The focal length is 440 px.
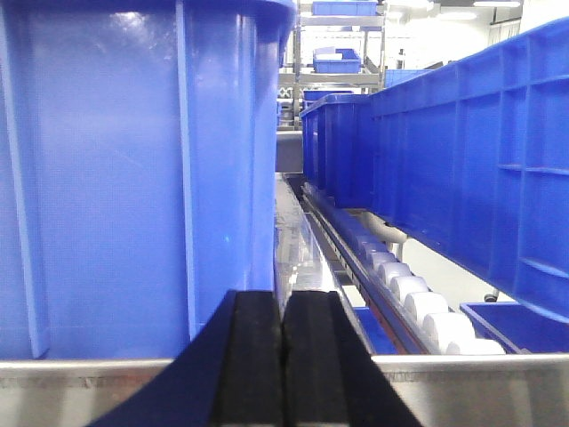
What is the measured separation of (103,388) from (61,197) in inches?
3.21

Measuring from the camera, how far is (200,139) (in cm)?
18.8

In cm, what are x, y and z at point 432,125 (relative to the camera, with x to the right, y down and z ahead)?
(14.5, -6.2, 40.3)

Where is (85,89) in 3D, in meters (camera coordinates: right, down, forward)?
(-0.077, -0.043, 0.181)

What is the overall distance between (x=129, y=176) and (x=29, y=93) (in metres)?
0.050

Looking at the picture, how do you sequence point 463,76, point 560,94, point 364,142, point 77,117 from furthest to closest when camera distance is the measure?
1. point 364,142
2. point 463,76
3. point 560,94
4. point 77,117

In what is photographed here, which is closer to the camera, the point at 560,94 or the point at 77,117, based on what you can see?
the point at 77,117

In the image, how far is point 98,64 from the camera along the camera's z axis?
179 millimetres

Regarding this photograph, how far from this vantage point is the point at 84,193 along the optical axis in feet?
0.628

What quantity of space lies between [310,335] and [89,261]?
0.472 ft

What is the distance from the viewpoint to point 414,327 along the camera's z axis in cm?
30.1

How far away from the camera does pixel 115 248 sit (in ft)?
0.651

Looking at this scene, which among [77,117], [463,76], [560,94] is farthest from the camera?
[463,76]

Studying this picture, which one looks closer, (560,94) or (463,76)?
(560,94)

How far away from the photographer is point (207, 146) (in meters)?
0.190

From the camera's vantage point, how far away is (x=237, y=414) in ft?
0.216

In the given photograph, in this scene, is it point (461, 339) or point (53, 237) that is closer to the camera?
point (53, 237)

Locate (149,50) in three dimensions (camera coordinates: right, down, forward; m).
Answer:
(-0.050, -0.058, 0.178)

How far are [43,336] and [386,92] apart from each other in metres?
0.438

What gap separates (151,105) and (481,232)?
0.251 meters

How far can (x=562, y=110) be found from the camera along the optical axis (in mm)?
232

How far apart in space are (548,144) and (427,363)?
144 mm

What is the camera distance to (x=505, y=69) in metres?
0.275
